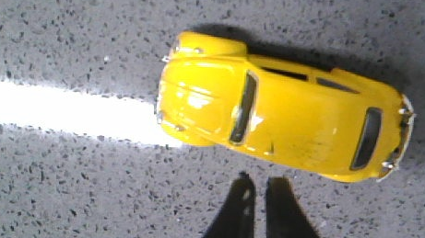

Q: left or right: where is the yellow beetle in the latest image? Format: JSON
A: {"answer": "right"}
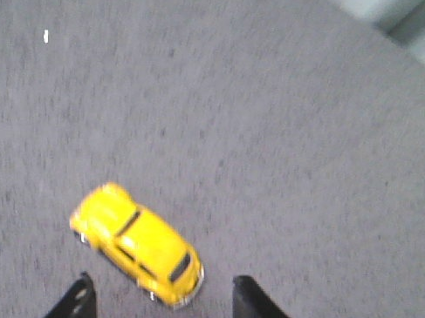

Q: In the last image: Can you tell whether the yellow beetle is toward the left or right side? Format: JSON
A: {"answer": "left"}
